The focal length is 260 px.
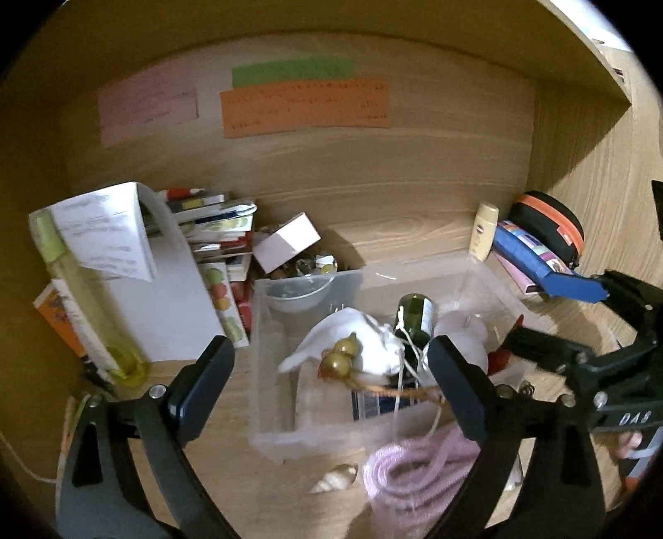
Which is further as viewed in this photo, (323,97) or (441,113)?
(441,113)

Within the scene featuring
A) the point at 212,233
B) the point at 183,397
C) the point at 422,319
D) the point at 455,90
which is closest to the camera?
the point at 183,397

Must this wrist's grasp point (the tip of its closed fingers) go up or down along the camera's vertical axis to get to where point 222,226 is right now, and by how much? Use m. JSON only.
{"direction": "up", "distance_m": 0.073}

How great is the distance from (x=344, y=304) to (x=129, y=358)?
0.269 m

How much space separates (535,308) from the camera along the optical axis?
0.289 metres

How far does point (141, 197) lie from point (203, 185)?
0.165 m

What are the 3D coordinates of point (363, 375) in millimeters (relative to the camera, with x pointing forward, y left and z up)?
(170, -23, -78)

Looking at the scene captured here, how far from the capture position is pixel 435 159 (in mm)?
329

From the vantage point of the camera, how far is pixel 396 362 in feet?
0.570

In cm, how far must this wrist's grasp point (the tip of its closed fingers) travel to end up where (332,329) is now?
7.2

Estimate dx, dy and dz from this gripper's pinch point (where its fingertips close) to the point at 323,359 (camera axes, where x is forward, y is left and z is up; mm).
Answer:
(37, 5, -29)

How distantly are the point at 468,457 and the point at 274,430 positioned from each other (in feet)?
0.475

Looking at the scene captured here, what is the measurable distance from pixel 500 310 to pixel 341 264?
0.237 m

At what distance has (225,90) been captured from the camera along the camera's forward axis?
0.738 feet

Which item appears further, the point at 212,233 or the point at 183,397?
the point at 212,233

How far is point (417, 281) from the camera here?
28.7cm

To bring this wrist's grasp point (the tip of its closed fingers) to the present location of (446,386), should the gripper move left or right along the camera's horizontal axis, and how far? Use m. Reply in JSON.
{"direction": "right", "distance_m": 0.047}

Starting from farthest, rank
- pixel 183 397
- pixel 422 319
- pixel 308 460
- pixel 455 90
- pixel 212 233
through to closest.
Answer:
pixel 455 90, pixel 422 319, pixel 212 233, pixel 308 460, pixel 183 397

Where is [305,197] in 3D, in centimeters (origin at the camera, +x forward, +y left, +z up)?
(32.4, 3.4, 9.2)

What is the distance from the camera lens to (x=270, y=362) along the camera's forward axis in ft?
0.635

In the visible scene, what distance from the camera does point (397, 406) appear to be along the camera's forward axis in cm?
14.1

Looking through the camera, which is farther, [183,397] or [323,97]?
[323,97]

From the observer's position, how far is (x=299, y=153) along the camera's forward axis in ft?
0.952

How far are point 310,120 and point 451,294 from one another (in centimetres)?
28.6

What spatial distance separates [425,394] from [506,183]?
1.401 feet

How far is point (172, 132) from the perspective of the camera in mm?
232

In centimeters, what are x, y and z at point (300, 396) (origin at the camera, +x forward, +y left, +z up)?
(15.4, 2.0, -8.6)
